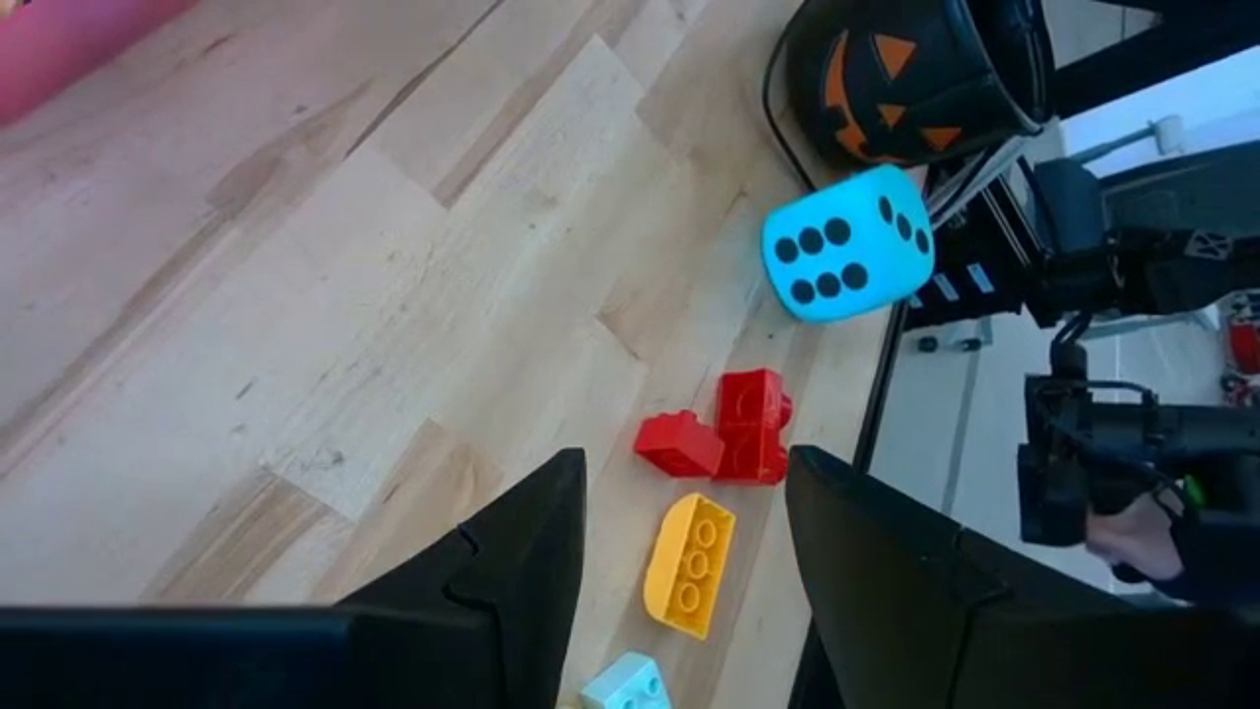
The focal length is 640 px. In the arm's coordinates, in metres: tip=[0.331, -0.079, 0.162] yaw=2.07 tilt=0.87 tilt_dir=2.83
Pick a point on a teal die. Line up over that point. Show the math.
Teal die: pixel (847, 239)
Going straight down, the gripper lands at: (363, 484)
Gap right in the picture ~ 0.245 m
Gap up in the picture ~ 0.143 m
Picture right, in the arm's axes = (cos(yaw), sin(yaw)) = (cos(2.07), sin(2.07)) = (-0.479, 0.878)
Picture up, in the arm's axes = (-sin(yaw), cos(yaw)) = (-0.878, -0.479)
Move = gap right * picture right + gap up * picture up = 0.245 * (-0.479, 0.878) + 0.143 * (-0.878, -0.479) = (-0.243, 0.147) m
Target = tip + move = (0.331, -0.079) + (-0.243, 0.147) = (0.088, 0.068) m
Distance to move = sqrt((-0.243)**2 + 0.147**2) = 0.284 m
Lined up before the move (within 0.02 m)? 0.284 >= 0.02, so no
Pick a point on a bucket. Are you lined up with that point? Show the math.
Bucket: pixel (920, 75)
Going straight down, the gripper lands at: (363, 484)
Gap right in the picture ~ 0.282 m
Gap up in the picture ~ 0.250 m
Picture right, in the arm's axes = (cos(yaw), sin(yaw)) = (cos(2.07), sin(2.07)) = (-0.479, 0.878)
Picture up, in the arm's axes = (-sin(yaw), cos(yaw)) = (-0.878, -0.479)
Move = gap right * picture right + gap up * picture up = 0.282 * (-0.479, 0.878) + 0.250 * (-0.878, -0.479) = (-0.355, 0.128) m
Target = tip + move = (0.331, -0.079) + (-0.355, 0.128) = (-0.024, 0.049) m
Distance to move = sqrt((-0.355)**2 + 0.128**2) = 0.377 m
Lined up (within 0.02 m)? 0.377 >= 0.02, so no
